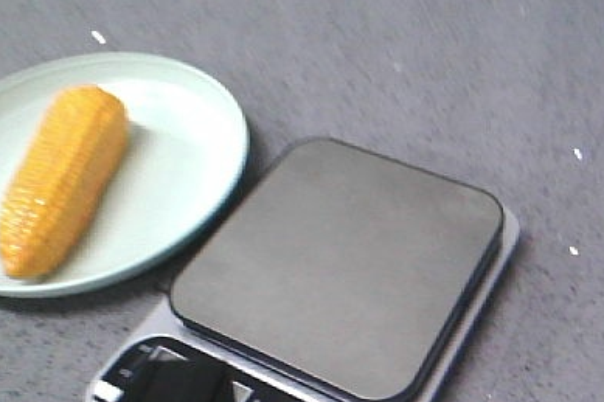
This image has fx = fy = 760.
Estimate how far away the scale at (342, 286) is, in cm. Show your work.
Physical size ≈ 14.1 cm
Edges: (196, 256), (437, 389)
Size in pixels = sqrt((437 - 196)^2 + (389 - 256)^2) = 275 px
Depth = focal length * physical size / size in pixels = 760 * 14.1 / 275 = 39.0 cm
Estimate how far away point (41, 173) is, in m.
0.428
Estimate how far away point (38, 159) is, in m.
0.436
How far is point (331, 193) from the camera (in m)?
0.423
